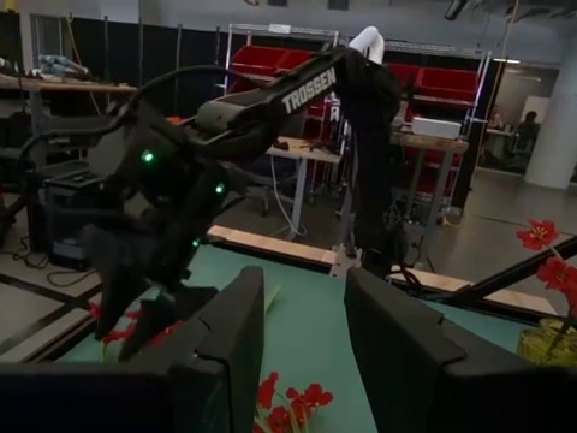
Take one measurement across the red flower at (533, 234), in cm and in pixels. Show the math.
Real size ~ 3.2 cm
Endpoints: (523, 241), (553, 224)
Apparent size = sqrt((553 - 523)**2 + (241 - 224)**2) = 34 px
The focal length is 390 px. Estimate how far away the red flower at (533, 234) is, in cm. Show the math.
Depth = focal length * real size / apparent size = 390 * 3.2 / 34 = 36.7 cm
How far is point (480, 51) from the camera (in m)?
4.460
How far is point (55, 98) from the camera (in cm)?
370.4
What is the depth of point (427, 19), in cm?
448.2
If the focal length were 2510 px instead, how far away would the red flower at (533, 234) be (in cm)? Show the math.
Depth = focal length * real size / apparent size = 2510 * 3.2 / 34 = 236.2 cm
